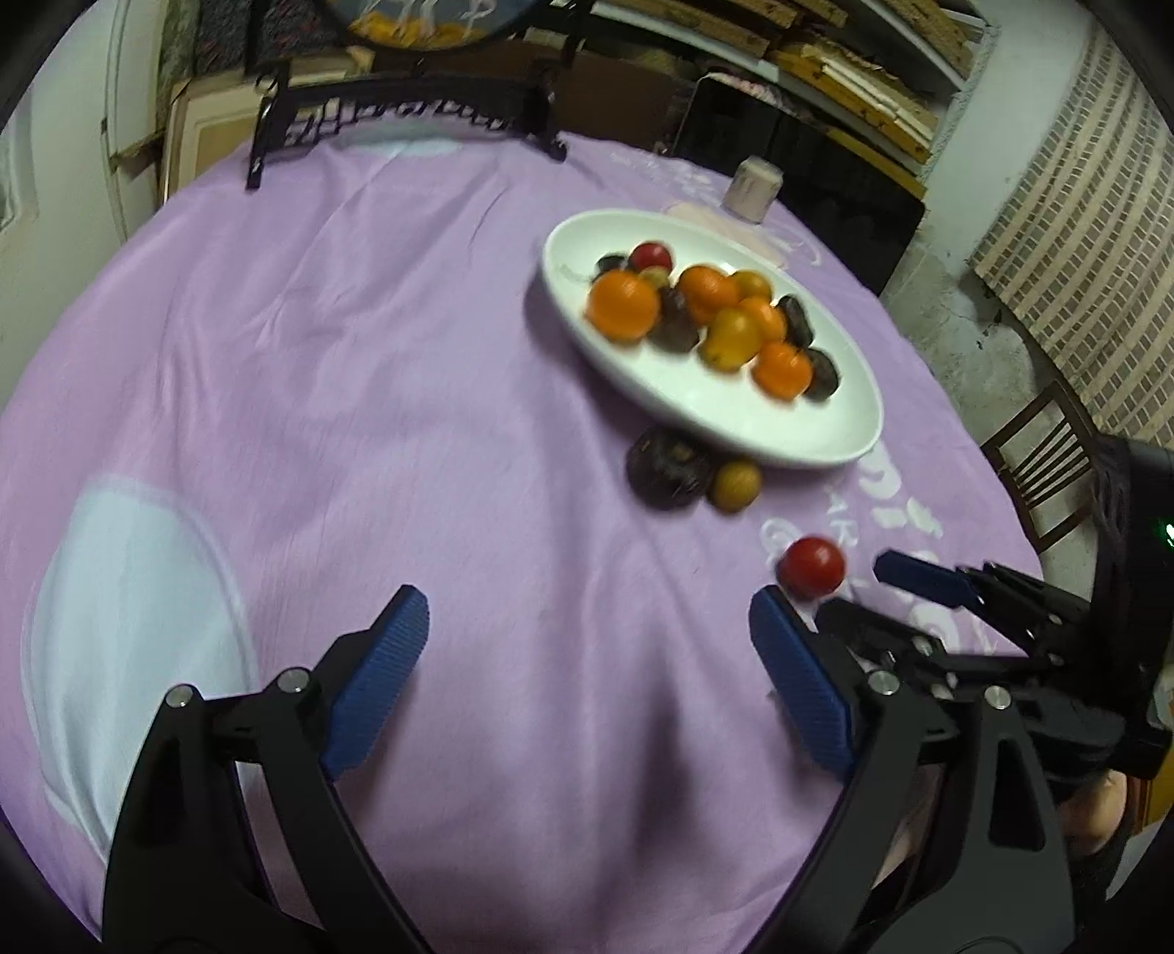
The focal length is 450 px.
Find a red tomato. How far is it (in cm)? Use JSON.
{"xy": [813, 568], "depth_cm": 18.5}
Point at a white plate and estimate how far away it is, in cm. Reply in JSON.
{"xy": [723, 409], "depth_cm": 25.3}
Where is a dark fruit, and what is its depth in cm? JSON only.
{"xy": [670, 472], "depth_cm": 19.4}
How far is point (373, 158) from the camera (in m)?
0.376
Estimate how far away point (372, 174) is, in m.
0.347
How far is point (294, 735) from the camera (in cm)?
5.3
